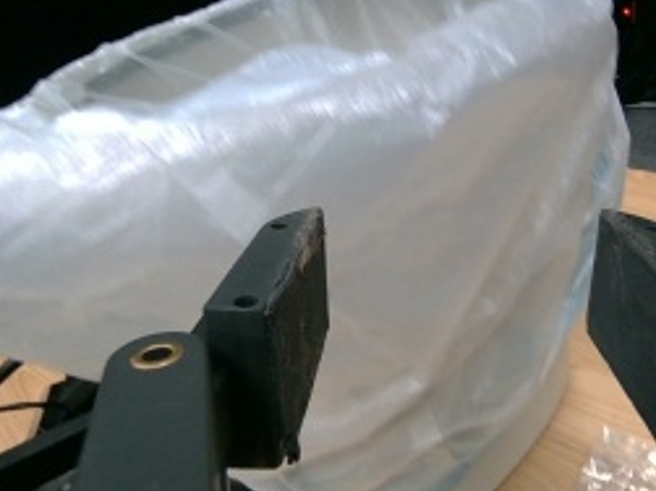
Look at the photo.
- how far is the bagged bin wall at [385, 184] from the spot at pixel [288, 374] in real life
(in mm) Digits only.
= 67
- how far is the spot at pixel [445, 126] from the spot at pixel [544, 191] in real life
(in mm) Digits only.
= 62
- how far is the spot at pixel [576, 356] from the spot at pixel [296, 160] in real life
(in mm) Digits only.
= 289
- how far is the spot at pixel [61, 191] from the spot at pixel [126, 366] in real life
(in mm) Digits only.
= 62
